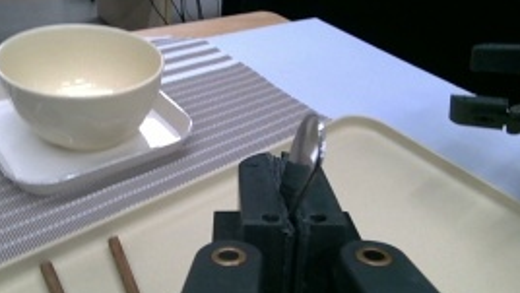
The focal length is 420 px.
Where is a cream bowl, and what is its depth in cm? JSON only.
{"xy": [76, 70], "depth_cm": 36.3}
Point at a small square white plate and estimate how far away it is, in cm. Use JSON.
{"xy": [49, 169], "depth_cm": 31.0}
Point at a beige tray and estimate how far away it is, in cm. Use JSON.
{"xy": [505, 262], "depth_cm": 30.1}
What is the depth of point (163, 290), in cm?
24.6
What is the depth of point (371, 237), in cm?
30.4
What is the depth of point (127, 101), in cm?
29.3
